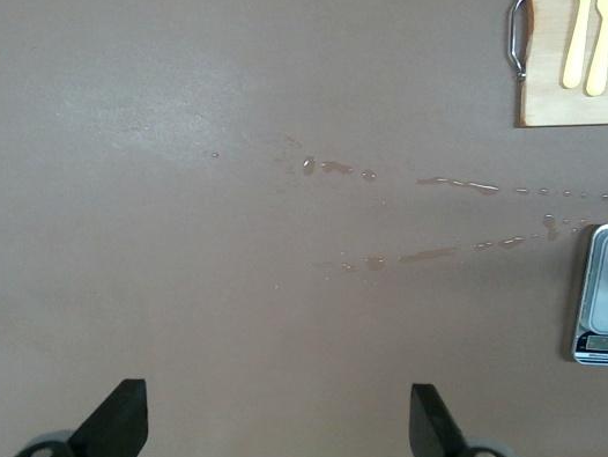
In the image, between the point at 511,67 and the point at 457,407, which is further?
the point at 457,407

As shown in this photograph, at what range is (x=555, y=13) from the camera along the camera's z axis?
1.845 ft

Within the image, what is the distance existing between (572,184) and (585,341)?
0.729 ft

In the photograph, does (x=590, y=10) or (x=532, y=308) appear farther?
(x=532, y=308)

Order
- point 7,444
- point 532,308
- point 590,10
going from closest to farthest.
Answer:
point 590,10, point 532,308, point 7,444

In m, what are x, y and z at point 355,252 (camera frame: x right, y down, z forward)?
(0.072, 0.034, 0.628)

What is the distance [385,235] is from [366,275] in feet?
0.207

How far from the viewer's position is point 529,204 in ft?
2.012

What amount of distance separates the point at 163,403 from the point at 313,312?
26.9 cm

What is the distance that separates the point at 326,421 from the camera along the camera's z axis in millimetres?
672

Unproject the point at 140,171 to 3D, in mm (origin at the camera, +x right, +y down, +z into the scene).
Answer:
(-223, -77, 613)

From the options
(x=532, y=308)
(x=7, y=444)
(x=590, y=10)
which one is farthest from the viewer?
(x=7, y=444)

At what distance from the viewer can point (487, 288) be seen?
2.081 feet

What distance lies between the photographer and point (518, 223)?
61.8 centimetres

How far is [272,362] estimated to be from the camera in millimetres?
657

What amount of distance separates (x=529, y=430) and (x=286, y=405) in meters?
0.375

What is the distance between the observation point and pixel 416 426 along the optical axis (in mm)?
142

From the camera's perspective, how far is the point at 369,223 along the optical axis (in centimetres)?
62.1

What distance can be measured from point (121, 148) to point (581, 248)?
0.652 meters

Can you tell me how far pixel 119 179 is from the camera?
0.615m

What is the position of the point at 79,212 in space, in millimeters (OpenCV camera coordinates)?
(-313, -22, 623)

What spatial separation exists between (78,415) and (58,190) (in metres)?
0.343
